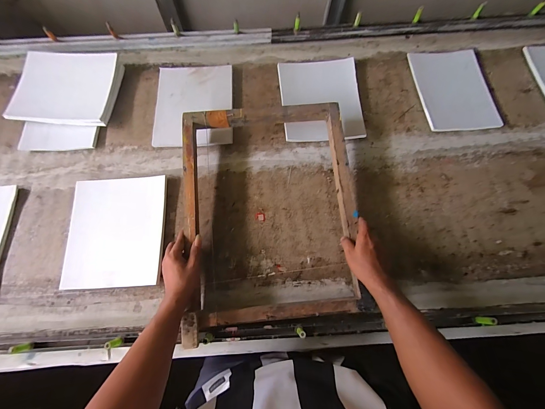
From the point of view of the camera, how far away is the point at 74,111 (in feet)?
2.266

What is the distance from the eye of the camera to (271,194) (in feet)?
2.188

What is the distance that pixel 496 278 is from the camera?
1.951 ft

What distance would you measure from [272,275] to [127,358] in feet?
1.034

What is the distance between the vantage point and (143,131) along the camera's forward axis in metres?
0.699

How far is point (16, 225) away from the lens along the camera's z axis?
2.000 feet

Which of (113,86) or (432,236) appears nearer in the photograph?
(432,236)

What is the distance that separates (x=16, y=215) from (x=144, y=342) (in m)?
0.505

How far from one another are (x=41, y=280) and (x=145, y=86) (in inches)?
22.27

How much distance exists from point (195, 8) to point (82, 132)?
0.682 metres

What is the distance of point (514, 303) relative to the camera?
576 mm

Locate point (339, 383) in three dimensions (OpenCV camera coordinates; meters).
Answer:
(0.105, 0.283, 0.419)

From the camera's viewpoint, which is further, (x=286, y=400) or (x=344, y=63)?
(x=344, y=63)

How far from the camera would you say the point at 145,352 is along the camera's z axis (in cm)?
41.3

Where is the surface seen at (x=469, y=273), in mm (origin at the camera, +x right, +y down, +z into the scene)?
(448, 157, 608)

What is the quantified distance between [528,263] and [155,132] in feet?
3.167

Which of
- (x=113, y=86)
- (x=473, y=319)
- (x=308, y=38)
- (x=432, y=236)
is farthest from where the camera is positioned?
(x=308, y=38)

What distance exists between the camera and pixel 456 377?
0.357m

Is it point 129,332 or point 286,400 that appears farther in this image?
point 129,332

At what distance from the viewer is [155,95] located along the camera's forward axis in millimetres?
734

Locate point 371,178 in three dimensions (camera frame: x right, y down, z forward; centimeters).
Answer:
(25.8, -6.9, 68.0)

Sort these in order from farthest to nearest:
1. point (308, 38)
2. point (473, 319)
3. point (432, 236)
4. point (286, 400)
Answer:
point (308, 38), point (432, 236), point (473, 319), point (286, 400)

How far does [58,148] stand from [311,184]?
2.242 ft
